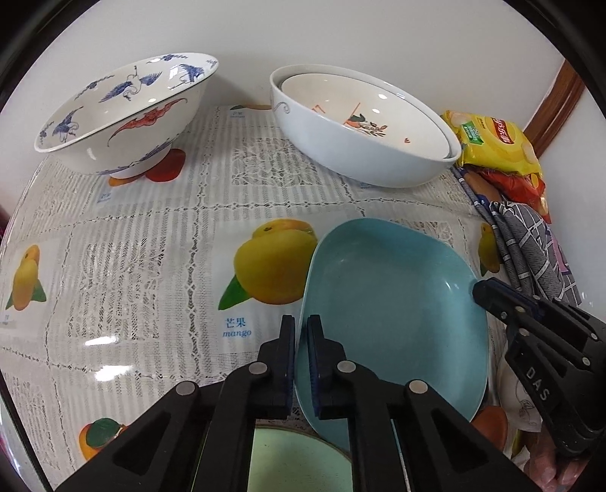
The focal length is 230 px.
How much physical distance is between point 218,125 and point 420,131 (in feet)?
0.751

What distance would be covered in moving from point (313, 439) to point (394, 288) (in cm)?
11.0

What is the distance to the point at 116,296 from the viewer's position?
11.7 cm

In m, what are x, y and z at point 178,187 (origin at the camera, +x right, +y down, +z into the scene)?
(-0.098, -0.062, 0.165)

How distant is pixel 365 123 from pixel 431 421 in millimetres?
291

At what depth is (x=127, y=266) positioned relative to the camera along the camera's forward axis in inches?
5.04

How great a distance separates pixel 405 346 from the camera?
136 mm

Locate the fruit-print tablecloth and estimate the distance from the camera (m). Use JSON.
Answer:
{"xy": [152, 265], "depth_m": 0.133}

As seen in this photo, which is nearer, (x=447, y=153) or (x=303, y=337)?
(x=303, y=337)

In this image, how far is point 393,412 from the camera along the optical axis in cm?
6.1

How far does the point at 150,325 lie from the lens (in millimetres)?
116

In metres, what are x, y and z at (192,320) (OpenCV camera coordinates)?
(-0.062, 0.033, 0.123)

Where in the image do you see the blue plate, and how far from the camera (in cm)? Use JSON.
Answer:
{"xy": [394, 302], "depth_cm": 14.7}

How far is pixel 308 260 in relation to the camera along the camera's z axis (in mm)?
149

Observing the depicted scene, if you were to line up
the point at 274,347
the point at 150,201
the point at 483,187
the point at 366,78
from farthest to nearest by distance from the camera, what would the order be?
1. the point at 483,187
2. the point at 366,78
3. the point at 150,201
4. the point at 274,347

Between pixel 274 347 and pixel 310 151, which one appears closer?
pixel 274 347

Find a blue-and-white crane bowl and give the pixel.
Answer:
[125,113]

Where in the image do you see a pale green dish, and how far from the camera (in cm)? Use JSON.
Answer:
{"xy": [295, 458], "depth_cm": 7.8}

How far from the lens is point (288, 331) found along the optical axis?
0.323ft

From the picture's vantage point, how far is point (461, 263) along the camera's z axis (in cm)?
14.7

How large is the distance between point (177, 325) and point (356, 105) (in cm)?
29.8
